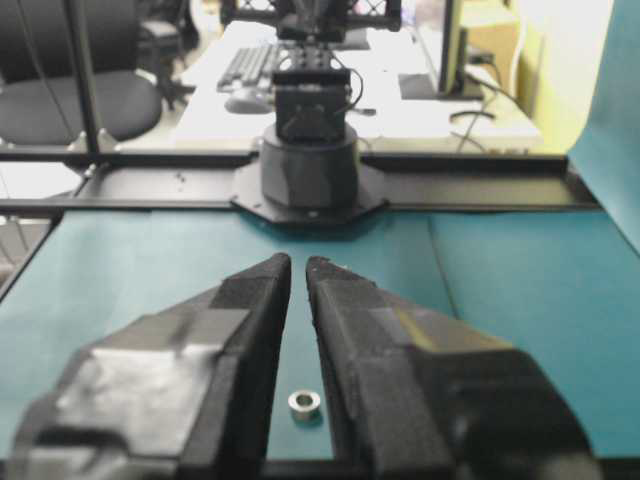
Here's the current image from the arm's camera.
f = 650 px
Input: Less than 1000 mm between the lens and the washer at pixel [303, 404]?
Output: yep
Input: Q: distance between the point at [567, 120] and the washer at pixel [303, 404]?
Output: ~1585 mm
Input: Tell me if the point at [463, 163] is farther away than the point at [504, 237].
Output: yep
Input: What is the depth value of the point at [143, 296]?
Output: ~607 mm
Input: how far is it the point at [463, 163] to the point at [137, 118]
Output: ~1068 mm
